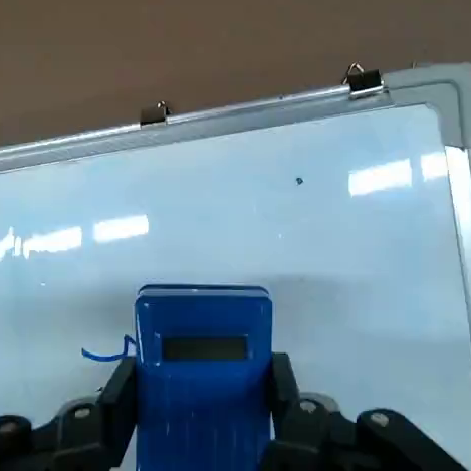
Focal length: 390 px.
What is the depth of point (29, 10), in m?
0.264
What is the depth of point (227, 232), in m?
0.225
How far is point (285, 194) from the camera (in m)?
0.219
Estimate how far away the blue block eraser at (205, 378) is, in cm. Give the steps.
Real span ~ 4.6 cm
Endpoints: (137, 378), (265, 378)
Span in the image = 265 - 137 = 128 px
Distance from the camera = focal length * real span / span in the image = 390 * 4.6 / 128 = 14.0 cm
